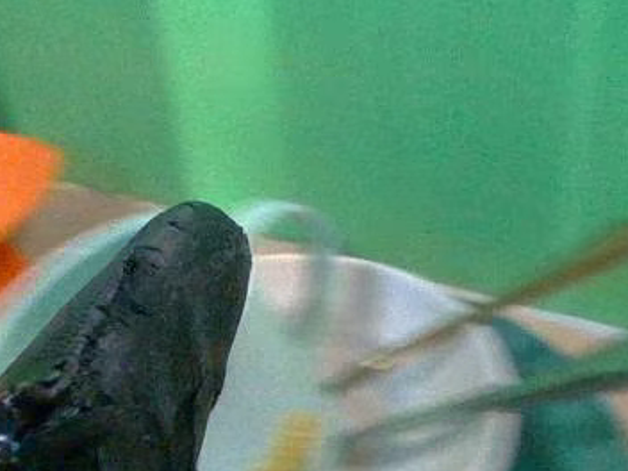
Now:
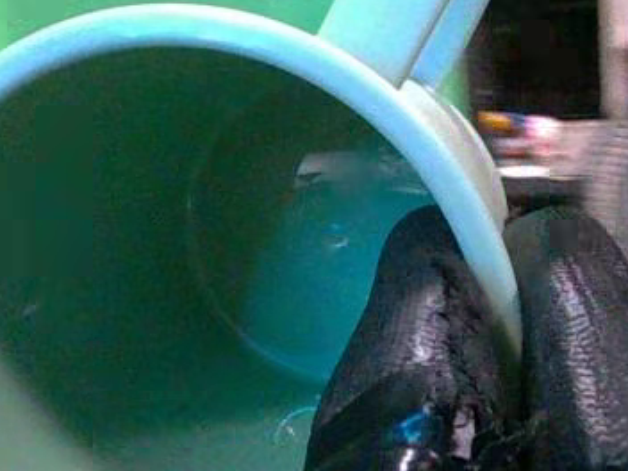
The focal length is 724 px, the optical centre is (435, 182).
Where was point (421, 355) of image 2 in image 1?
moved
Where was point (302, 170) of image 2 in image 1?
out of view
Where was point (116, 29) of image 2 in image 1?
moved
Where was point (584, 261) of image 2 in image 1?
on the gripper
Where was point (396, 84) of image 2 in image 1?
moved
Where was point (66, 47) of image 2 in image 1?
moved
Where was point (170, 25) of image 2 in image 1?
moved
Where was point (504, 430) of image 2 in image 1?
on the gripper
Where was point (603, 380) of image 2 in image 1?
on the gripper
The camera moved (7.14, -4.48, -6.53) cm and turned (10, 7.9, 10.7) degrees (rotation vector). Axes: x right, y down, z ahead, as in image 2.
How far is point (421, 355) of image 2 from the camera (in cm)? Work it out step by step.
Match in image 1: it moved, so can't triangulate
Depth by eye: about 6.3 cm
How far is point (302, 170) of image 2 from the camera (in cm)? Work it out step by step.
Match in image 1: out of view, so can't triangulate
Depth by eye: about 14.4 cm
